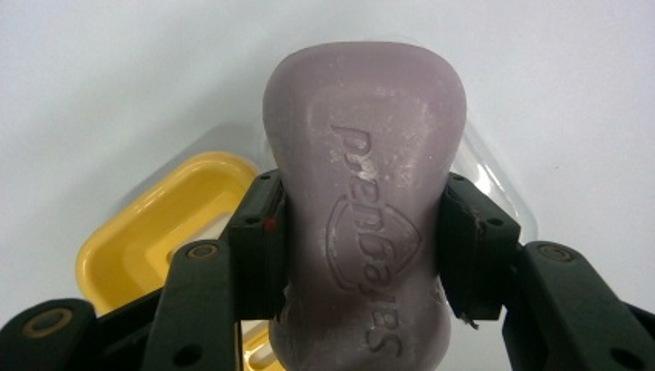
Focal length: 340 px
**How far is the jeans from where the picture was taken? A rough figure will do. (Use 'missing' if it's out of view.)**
missing

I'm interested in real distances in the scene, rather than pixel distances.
**Distance, pixel 277,113 to pixel 246,152? A rough figure will do.**
0.10 m.

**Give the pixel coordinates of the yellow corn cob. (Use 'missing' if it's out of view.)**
missing

**Guess how far pixel 272,45 is from the lens. A rough figure will do.**
0.17 m.

**Can the camera see the yellow soap dish right now? (Y/N)**
Y.

